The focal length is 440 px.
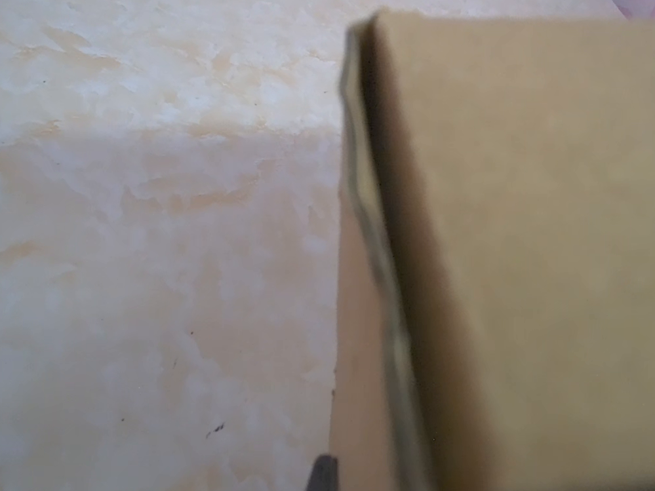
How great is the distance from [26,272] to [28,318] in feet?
0.074

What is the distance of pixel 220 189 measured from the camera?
0.916ft

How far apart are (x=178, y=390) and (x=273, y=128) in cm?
17.6

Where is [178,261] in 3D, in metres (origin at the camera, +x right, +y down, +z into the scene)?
(-0.082, 0.008, 0.250)

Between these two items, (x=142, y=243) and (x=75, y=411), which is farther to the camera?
(x=142, y=243)

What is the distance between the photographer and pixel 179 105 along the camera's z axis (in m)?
0.298

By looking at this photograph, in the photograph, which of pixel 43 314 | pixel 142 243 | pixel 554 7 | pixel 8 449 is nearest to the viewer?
pixel 8 449

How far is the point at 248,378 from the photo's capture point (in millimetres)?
234

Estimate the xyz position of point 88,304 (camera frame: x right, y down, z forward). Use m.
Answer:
(-0.118, 0.027, 0.226)

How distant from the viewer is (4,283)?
21.8cm

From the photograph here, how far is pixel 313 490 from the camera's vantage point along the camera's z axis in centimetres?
8.2

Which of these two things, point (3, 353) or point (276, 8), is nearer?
point (3, 353)

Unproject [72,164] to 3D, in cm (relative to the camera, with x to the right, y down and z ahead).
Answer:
(-14.4, -4.4, 25.6)

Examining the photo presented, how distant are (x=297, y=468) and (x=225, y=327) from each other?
3.01 inches

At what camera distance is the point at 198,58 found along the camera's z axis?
1.059 feet

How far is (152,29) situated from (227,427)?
0.263 m

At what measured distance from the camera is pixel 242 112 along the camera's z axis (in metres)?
0.312

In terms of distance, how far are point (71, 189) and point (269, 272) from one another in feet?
0.384

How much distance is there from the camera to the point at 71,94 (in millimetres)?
275

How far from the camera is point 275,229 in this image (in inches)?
10.98

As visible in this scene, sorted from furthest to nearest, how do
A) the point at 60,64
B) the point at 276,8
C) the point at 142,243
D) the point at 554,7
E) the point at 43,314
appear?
the point at 554,7
the point at 276,8
the point at 60,64
the point at 142,243
the point at 43,314

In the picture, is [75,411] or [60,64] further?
[60,64]

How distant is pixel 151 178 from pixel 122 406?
0.400ft
